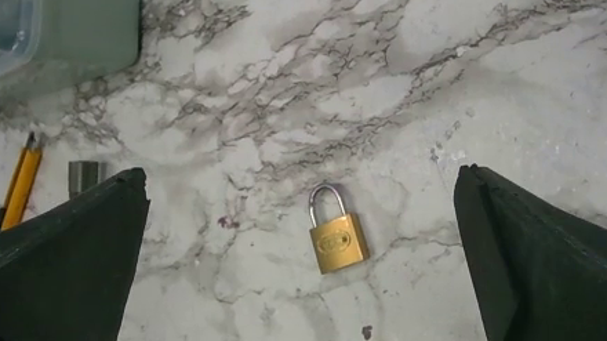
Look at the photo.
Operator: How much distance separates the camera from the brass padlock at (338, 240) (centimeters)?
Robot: I'd estimate 35.3 cm.
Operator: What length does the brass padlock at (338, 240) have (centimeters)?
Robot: Around 5.8 cm long.
